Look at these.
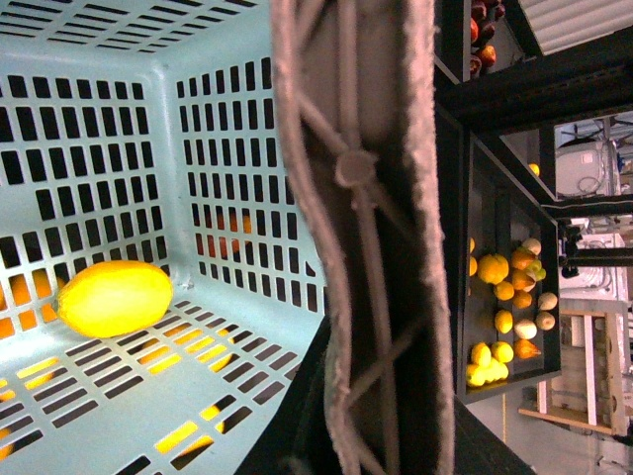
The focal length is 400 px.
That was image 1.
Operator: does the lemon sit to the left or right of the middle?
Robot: left
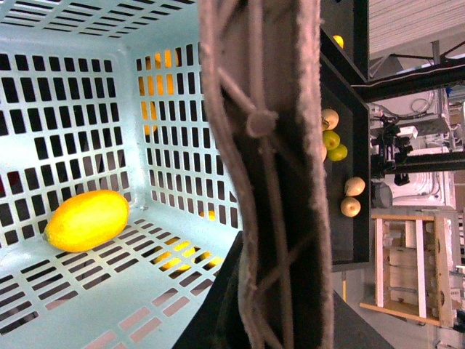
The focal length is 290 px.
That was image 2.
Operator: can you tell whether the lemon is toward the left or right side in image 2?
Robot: left
